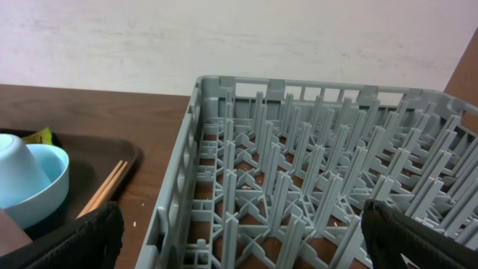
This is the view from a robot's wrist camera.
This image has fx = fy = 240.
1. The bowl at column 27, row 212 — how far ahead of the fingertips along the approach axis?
119 millimeters
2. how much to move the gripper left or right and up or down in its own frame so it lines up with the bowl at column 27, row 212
218 millimeters left and 106 millimeters down
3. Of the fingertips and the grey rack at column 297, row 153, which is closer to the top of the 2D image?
the grey rack at column 297, row 153
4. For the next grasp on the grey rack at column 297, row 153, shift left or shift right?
right
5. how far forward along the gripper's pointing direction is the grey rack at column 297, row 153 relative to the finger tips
237 millimeters
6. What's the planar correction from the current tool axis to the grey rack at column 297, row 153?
87 millimeters right and 102 millimeters down
